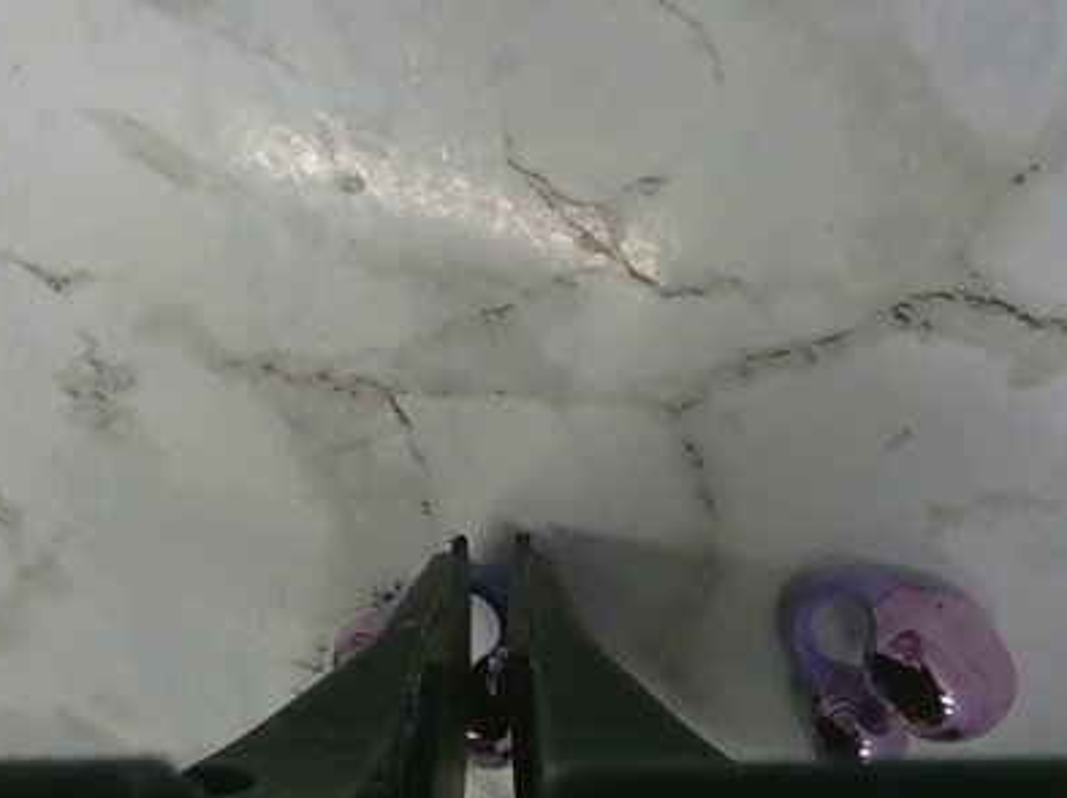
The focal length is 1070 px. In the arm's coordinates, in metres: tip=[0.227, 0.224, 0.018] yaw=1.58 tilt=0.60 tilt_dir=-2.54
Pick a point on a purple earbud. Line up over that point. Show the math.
Purple earbud: at (490, 704)
Going straight down, the gripper lands at: (508, 562)
Gap right in the picture ≈ 0.002 m
Gap up in the picture ≈ -0.015 m
Picture right, in the arm's axes = (cos(yaw), sin(yaw)) = (cos(1.58), sin(1.58)) = (-0.009, 1.000)
Picture up, in the arm's axes = (-sin(yaw), cos(yaw)) = (-1.000, -0.009)
Move = gap right * picture right + gap up * picture up = 0.002 * (-0.009, 1.000) + (-0.015) * (-1.000, -0.009) = (0.015, 0.002) m
New position = tip + move = (0.227, 0.224) + (0.015, 0.002) = (0.242, 0.226) m
Distance to move = sqrt(0.015^2 + 0.002^2) = 0.015 m
Already lined up (within 0.02 m)? 0.015 < 0.02, so yes
